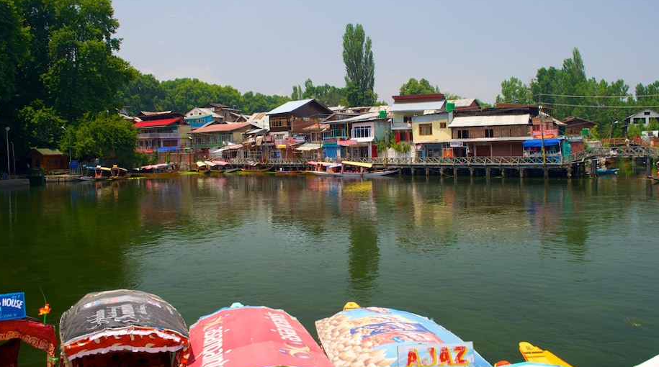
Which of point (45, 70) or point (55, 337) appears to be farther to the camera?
point (45, 70)

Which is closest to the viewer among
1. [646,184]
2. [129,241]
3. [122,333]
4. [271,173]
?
[122,333]

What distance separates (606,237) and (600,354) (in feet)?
43.0

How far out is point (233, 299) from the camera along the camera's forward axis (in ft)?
51.8

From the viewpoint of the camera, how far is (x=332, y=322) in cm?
1052

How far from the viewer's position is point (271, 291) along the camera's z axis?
54.2 feet

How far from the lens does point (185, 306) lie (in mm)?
15145

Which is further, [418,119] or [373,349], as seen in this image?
[418,119]

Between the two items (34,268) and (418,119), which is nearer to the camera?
(34,268)

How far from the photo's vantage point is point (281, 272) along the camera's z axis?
61.8 ft

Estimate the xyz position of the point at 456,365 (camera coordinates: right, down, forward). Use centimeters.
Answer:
(162, 231, 734)

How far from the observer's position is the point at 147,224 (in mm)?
29376

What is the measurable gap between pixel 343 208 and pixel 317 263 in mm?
14346

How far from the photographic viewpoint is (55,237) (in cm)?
2577

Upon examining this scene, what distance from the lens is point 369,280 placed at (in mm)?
17611

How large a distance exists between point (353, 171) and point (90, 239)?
3776 cm

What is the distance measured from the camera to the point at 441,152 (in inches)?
2378

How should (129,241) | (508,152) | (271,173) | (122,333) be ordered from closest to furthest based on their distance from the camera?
(122,333) → (129,241) → (508,152) → (271,173)

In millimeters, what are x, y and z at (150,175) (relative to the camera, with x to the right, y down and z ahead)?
(-20293, -935, 66210)

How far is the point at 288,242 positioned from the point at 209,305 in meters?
8.98

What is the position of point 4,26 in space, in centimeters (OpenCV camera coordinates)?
(-2642, -1280, 4762)

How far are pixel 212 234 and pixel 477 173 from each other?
35.3m

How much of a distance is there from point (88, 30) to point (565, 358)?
187ft
